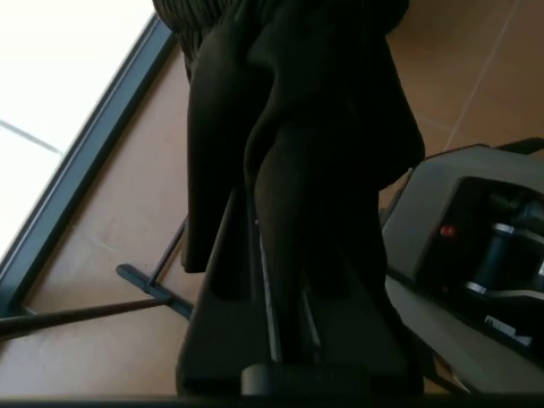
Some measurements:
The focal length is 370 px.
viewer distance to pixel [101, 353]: 1093 millimetres
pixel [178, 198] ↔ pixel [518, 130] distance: 1068 millimetres
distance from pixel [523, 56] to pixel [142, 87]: 1229 millimetres
